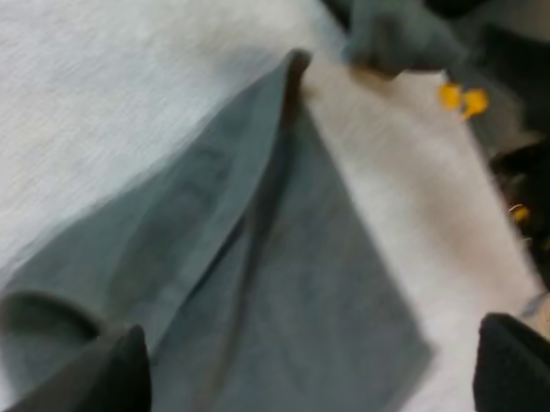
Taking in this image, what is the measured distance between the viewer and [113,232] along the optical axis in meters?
0.28

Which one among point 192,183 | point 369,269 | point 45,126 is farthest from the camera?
point 369,269

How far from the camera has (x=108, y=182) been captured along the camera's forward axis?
28.7 centimetres

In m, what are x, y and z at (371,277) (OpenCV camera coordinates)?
(0.070, 0.051, 0.408)

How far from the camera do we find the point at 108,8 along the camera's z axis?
319mm

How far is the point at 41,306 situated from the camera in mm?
247

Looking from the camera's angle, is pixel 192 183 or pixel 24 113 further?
pixel 192 183

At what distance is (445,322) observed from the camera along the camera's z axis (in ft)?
1.49

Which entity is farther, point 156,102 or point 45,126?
point 156,102

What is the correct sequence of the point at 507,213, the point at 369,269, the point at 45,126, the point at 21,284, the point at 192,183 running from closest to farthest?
1. the point at 21,284
2. the point at 45,126
3. the point at 192,183
4. the point at 369,269
5. the point at 507,213

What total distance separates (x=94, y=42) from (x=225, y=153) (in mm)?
94

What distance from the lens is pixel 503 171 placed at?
0.63 metres

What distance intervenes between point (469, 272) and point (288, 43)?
0.25 metres

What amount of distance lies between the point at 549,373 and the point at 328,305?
296 millimetres

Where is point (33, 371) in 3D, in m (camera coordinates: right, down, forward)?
(-0.099, 0.068, 0.237)

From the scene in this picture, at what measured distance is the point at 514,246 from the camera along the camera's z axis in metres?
0.59

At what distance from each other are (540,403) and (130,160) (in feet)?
0.83

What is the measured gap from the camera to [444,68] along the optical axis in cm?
50.5

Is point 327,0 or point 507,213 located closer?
point 327,0

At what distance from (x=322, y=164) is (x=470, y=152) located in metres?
0.24

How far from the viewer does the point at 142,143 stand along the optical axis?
308mm

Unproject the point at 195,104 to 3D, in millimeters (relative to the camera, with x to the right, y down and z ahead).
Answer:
(-48, -61, 342)

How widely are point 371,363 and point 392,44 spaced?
0.26 metres
